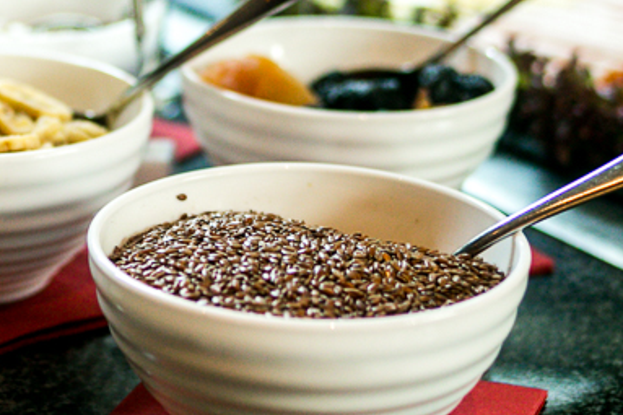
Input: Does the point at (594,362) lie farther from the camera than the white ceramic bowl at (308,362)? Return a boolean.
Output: True
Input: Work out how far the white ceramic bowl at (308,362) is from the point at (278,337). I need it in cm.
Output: 1.2 cm.
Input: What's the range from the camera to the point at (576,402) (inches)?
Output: 28.8 in.
